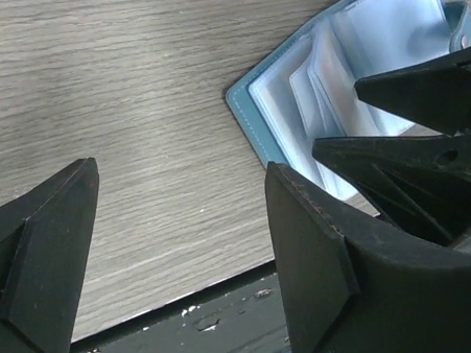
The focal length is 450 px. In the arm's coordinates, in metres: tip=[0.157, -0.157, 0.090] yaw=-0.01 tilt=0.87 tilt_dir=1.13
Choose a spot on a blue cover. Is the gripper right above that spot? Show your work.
Blue cover: pixel (456, 9)
Spot straight below the gripper: (105, 136)
Error right in the image ≈ 0.223 m
Error up in the image ≈ 0.071 m
Image right, in the arm's axes = (cos(yaw), sin(yaw)) = (cos(-0.01), sin(-0.01)) = (1.000, -0.010)
Image up, in the arm's axes = (-sin(yaw), cos(yaw)) = (0.010, 1.000)
Move = error right · image right + error up · image up = 0.223 · (1.000, -0.010) + 0.071 · (0.010, 1.000) = (0.224, 0.069) m
New position = tip + move = (0.157, -0.157) + (0.224, 0.069) = (0.381, -0.088) m
Length of the move = √(0.224² + 0.069²) = 0.234 m
Lined up (within 0.02 m)? 0.234 ≥ 0.02, so no
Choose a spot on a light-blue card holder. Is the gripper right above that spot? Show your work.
Light-blue card holder: pixel (392, 27)
Spot straight below the gripper: (105, 136)
Error right in the image ≈ 0.173 m
Error up in the image ≈ 0.059 m
Image right, in the arm's axes = (cos(yaw), sin(yaw)) = (cos(-0.01), sin(-0.01)) = (1.000, -0.010)
Image up, in the arm's axes = (-sin(yaw), cos(yaw)) = (0.010, 1.000)
Move = error right · image right + error up · image up = 0.173 · (1.000, -0.010) + 0.059 · (0.010, 1.000) = (0.174, 0.057) m
New position = tip + move = (0.157, -0.157) + (0.174, 0.057) = (0.331, -0.100) m
Length of the move = √(0.174² + 0.057²) = 0.183 m
Lined up (within 0.02 m)? 0.183 ≥ 0.02, so no
